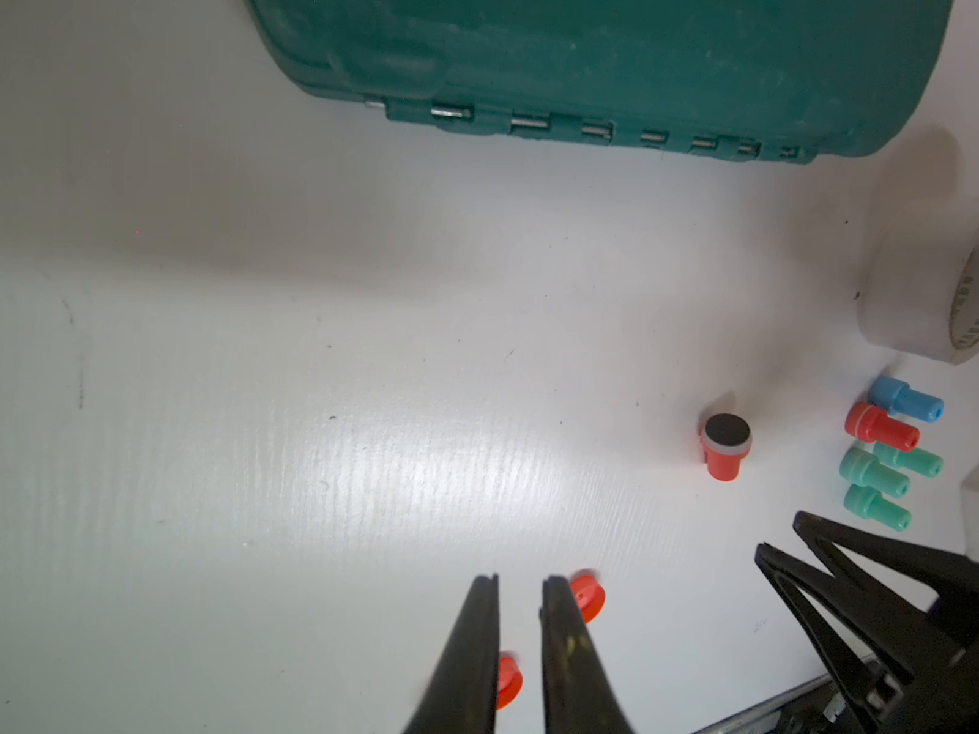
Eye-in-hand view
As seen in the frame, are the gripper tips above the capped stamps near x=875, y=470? No.
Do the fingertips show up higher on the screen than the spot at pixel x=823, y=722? Yes.
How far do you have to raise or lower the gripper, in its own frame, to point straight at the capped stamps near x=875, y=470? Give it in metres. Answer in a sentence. Shift 0.122 m down.
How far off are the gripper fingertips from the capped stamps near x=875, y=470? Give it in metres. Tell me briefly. 0.353 m.
